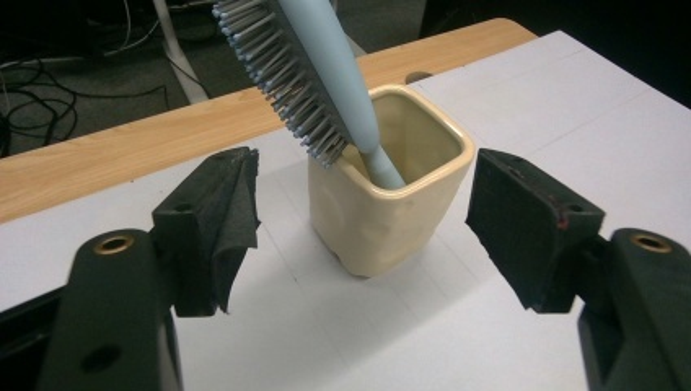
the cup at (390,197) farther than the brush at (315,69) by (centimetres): 4.6
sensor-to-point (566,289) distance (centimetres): 8.0
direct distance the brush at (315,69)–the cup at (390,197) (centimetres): 7.6
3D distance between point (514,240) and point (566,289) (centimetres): 1.6
